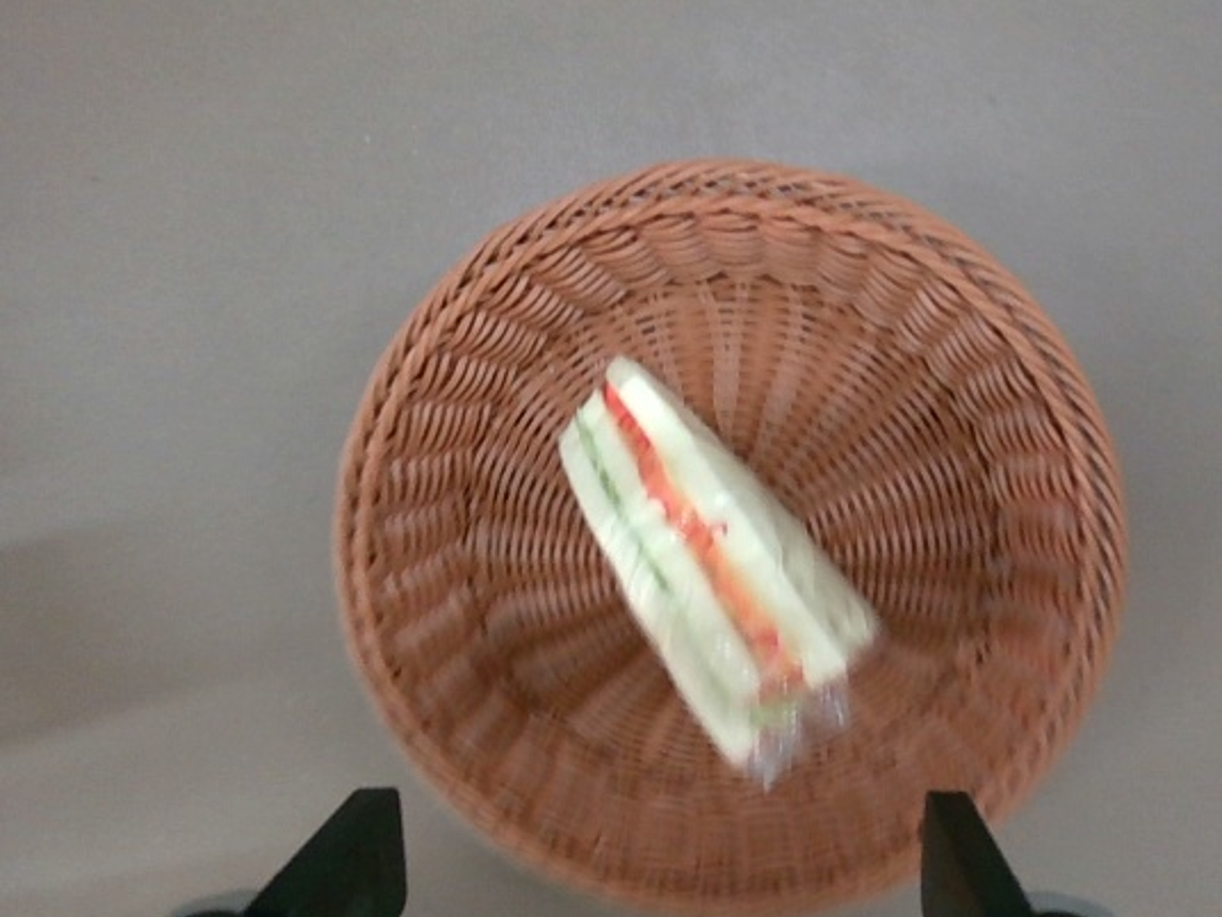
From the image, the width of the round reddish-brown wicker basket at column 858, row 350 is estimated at 29 cm.
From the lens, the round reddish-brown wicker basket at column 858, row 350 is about 35 cm away.
